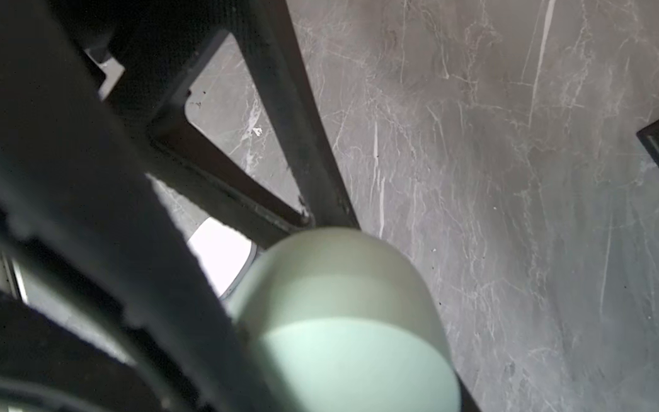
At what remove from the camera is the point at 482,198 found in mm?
305

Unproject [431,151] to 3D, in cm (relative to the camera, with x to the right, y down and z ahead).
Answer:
(7.6, -4.0, 31.2)

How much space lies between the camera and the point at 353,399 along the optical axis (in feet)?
0.208

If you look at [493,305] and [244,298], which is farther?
[493,305]

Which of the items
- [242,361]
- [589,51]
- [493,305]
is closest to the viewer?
[242,361]

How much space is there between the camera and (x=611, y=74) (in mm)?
312

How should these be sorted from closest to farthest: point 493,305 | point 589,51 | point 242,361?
point 242,361 < point 493,305 < point 589,51

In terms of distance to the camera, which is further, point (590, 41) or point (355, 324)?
point (590, 41)

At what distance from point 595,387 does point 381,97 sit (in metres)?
0.228

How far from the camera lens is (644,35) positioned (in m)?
0.314

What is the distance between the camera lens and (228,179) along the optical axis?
0.111m

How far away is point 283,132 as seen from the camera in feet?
0.314

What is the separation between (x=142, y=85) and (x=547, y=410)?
297mm

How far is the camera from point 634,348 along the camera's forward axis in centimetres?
28.6

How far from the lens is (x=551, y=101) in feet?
1.022

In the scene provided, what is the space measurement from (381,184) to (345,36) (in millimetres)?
118

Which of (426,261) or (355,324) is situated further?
(426,261)

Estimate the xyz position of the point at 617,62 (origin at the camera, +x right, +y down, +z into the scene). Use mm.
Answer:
(224, -105, 313)

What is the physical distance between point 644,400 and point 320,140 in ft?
0.990

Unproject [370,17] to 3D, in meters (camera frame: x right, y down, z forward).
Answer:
(0.034, -0.146, 0.332)

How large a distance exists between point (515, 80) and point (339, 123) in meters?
0.139

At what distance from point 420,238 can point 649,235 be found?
0.515ft

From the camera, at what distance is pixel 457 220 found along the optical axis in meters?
0.304
